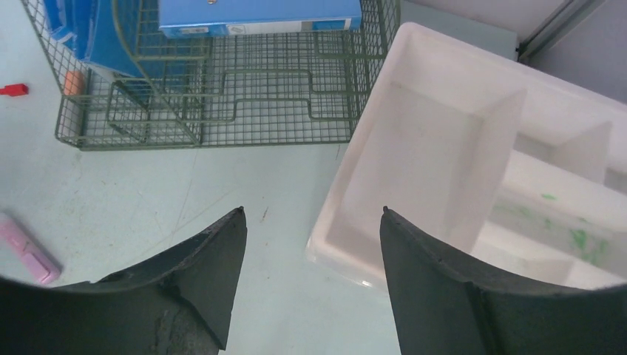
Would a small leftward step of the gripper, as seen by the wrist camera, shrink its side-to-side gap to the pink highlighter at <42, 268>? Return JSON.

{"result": "yes"}

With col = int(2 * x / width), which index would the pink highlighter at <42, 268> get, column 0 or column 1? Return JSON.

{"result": "column 0"}

